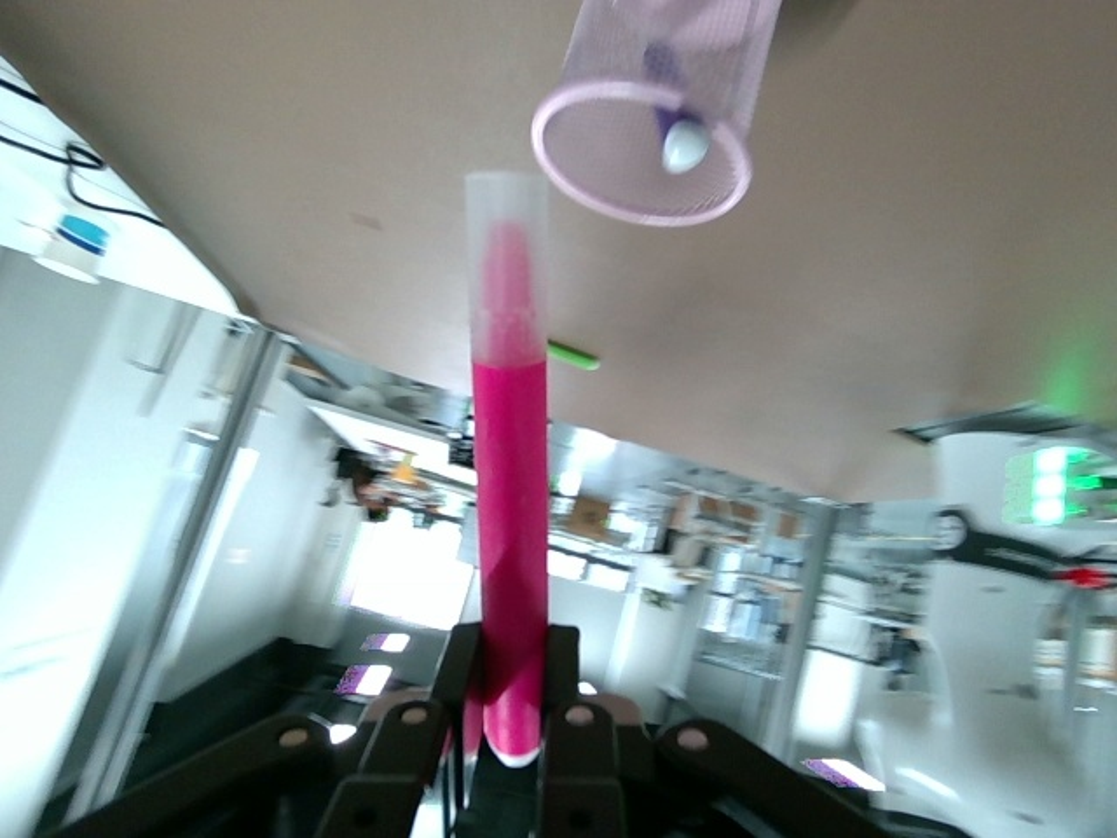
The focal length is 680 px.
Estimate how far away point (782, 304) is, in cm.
58.5
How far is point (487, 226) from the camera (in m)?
0.128
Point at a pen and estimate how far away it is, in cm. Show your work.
Pixel: (510, 454)
Edges: (505, 765), (509, 175)
Apparent span = √((509 − 505)² + (765 − 175)²) = 590 px
Physical span ≈ 12.9 cm
Depth = focal length × physical span ÷ apparent span = 680 × 12.9 ÷ 590 = 14.9 cm
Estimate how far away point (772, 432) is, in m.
1.011
